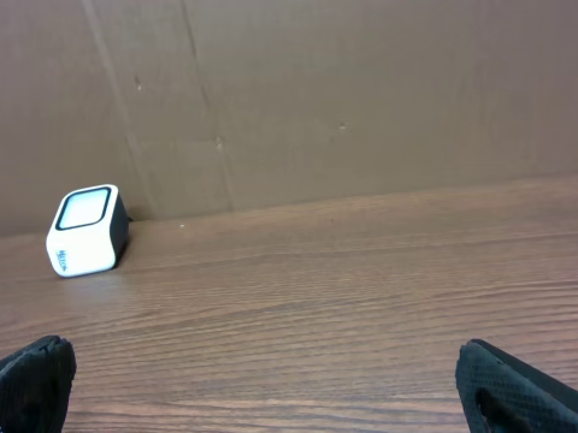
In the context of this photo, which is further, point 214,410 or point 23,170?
point 23,170

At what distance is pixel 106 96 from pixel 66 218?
0.200 m

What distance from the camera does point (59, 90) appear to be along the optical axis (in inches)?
23.54

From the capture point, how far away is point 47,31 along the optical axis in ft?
1.839

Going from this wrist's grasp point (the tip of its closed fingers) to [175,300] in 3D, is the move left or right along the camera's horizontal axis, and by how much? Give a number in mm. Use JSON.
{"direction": "left", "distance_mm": 127}

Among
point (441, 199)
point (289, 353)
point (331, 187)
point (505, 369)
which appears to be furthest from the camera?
point (331, 187)

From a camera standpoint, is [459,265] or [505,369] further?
[459,265]

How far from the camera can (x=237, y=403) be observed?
307mm

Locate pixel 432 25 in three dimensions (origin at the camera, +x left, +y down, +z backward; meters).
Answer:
(-0.189, -0.252, -0.519)

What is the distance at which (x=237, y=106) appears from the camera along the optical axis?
0.585 m

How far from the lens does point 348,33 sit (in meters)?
0.531

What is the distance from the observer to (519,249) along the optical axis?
43.3 cm

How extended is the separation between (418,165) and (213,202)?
0.333 meters

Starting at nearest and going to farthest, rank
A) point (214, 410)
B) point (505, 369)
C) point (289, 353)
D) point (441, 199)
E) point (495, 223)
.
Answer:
point (505, 369), point (214, 410), point (289, 353), point (495, 223), point (441, 199)

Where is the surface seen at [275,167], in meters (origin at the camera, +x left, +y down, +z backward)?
(0.023, -0.077, -0.621)

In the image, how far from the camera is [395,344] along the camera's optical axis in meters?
0.338

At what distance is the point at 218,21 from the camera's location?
0.536m

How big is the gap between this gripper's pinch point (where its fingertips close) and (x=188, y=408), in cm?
25.7

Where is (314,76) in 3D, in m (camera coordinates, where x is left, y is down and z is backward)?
(-0.036, -0.200, -0.558)

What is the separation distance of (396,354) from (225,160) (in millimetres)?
407

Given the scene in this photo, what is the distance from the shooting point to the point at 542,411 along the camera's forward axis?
0.226ft

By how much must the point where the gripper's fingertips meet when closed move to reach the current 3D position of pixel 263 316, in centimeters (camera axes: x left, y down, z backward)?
(2.2, 6.8, -30.1)

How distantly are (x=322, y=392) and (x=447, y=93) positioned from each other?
443mm

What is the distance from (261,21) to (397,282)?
0.388 meters

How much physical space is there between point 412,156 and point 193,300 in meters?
0.381

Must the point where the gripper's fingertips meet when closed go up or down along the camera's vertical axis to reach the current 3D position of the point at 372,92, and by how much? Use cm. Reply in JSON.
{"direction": "up", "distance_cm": 21.2}

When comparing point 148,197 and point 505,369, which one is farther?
point 148,197
